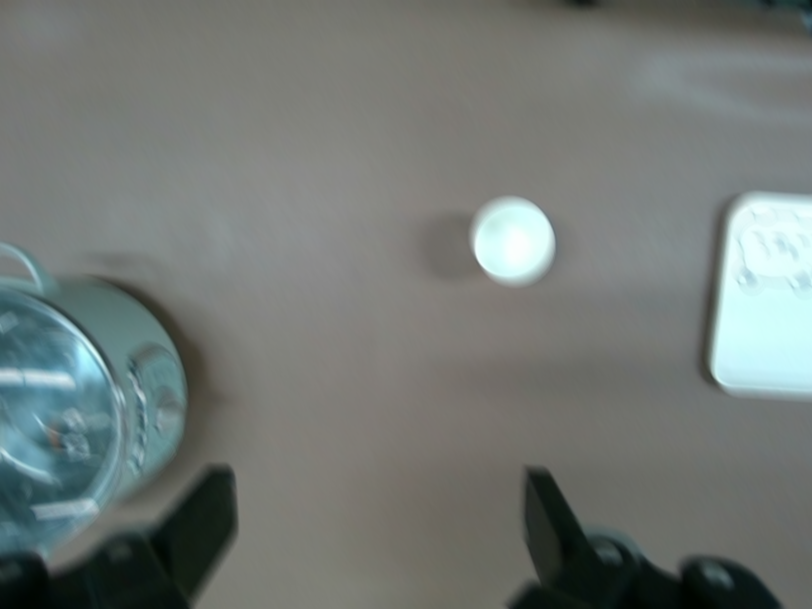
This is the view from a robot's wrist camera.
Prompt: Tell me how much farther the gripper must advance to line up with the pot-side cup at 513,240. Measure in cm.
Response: 33.1 centimeters

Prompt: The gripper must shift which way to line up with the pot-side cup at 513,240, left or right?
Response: right

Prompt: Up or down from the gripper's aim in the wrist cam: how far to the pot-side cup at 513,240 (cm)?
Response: up 10.2 centimeters

